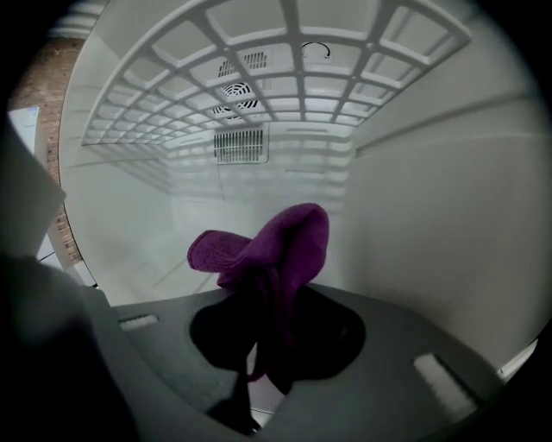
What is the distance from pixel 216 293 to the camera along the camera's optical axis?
70mm

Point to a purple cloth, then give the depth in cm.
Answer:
(276, 246), 8.6 cm

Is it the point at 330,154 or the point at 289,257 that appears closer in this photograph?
the point at 289,257

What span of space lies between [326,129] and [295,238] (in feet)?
0.487

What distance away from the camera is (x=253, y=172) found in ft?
0.604

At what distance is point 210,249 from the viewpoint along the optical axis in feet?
0.278

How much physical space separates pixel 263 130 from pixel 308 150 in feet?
0.227

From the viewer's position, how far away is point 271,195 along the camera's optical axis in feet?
0.621

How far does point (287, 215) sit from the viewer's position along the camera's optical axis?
94 mm

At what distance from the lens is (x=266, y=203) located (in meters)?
0.195

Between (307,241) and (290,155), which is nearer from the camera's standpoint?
(307,241)

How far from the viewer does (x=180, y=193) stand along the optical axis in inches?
8.65

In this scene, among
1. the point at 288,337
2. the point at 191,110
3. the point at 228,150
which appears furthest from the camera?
the point at 228,150

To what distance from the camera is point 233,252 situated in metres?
0.087

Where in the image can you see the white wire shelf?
[260, 70]

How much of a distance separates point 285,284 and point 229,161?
188mm

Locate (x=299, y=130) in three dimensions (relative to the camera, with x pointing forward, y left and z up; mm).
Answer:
(153, -26, 117)

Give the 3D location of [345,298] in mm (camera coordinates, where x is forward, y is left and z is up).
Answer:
(64, -38, -46)

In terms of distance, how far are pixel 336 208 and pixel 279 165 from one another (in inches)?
3.94
